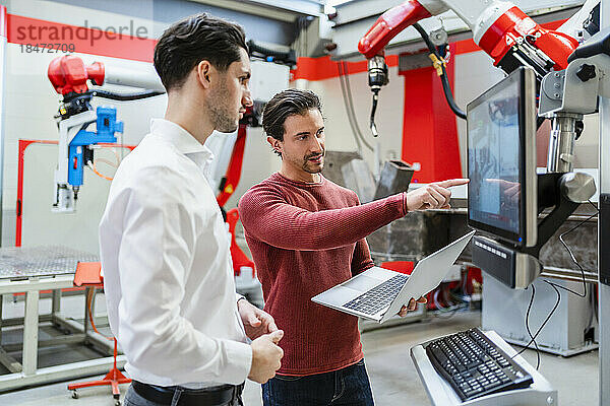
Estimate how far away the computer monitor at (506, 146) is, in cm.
106.2
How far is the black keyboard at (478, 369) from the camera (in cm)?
115.2
